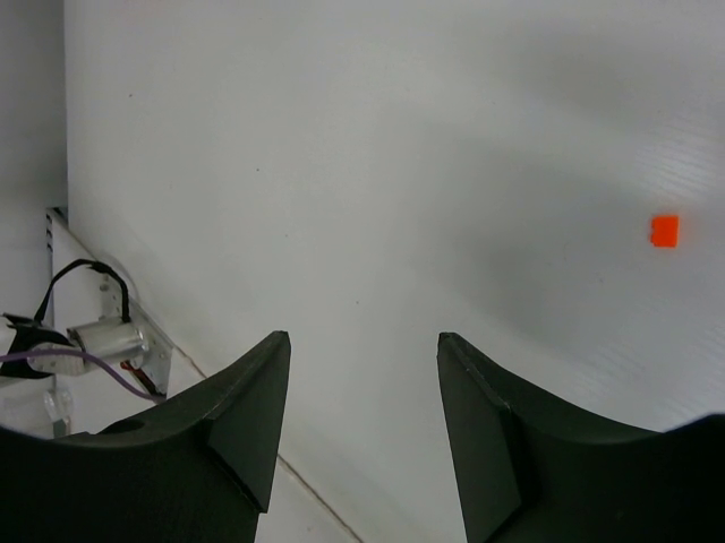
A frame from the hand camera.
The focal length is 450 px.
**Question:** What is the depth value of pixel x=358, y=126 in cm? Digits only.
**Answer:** 34.2

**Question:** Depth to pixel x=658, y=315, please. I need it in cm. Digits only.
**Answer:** 24.2

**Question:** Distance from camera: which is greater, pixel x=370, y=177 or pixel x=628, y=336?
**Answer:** pixel x=370, y=177

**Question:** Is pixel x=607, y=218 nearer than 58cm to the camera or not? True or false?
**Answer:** True.

